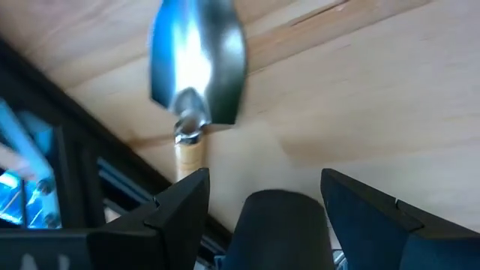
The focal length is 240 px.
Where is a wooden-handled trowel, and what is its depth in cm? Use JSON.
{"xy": [196, 71], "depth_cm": 10.9}
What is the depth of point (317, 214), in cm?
17.3
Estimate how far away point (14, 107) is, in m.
0.128
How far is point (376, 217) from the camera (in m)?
0.064
